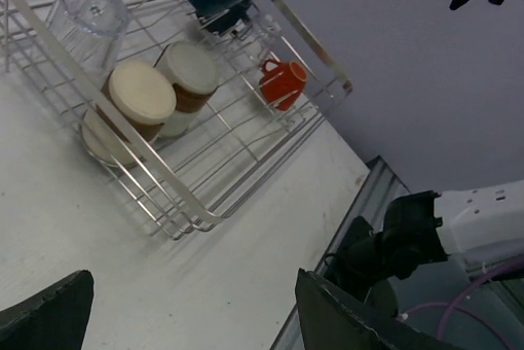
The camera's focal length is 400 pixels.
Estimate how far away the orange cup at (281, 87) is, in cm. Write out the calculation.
Actual size: about 6.8 cm
Opposite edges: (278, 109), (285, 63)
Apparent size = sqrt((285 - 278)^2 + (109 - 63)^2) = 47 px
Depth = focal length * actual size / apparent size = 400 * 6.8 / 47 = 57.9 cm
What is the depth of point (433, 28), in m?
0.63
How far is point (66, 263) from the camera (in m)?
0.38
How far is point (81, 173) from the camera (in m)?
0.42
